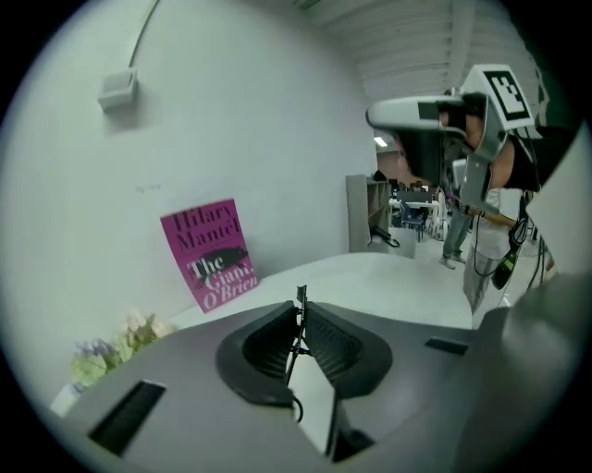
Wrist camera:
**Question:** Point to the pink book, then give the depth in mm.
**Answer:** column 209, row 253, 281 millimeters

